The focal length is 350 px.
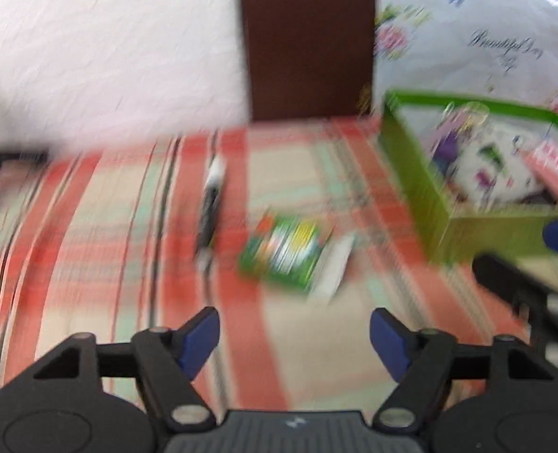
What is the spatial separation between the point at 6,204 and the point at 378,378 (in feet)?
1.512

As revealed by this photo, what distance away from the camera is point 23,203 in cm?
35.3

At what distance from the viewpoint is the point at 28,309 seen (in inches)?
9.63

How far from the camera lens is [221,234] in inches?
12.08

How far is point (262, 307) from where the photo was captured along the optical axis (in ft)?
0.828

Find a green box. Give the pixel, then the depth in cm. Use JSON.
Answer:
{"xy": [443, 217], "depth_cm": 23.8}

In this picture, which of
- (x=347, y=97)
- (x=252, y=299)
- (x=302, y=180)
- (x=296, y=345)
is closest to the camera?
(x=296, y=345)

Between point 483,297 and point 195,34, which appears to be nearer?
point 483,297

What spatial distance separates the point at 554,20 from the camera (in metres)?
0.364

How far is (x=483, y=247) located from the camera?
249 millimetres

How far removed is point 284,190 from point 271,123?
150 millimetres

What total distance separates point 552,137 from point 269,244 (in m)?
0.428

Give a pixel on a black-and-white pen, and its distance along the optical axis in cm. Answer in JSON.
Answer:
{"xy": [211, 207], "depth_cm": 31.9}

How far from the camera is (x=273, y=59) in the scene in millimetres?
399

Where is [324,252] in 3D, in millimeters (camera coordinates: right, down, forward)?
(36, 21, 278)

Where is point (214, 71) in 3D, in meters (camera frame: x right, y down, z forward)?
(-0.083, -0.199, 0.413)

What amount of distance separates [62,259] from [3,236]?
0.116 metres

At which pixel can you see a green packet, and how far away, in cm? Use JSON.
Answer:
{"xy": [286, 254], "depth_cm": 26.3}

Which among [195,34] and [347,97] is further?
[347,97]

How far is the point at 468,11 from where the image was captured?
0.362 metres
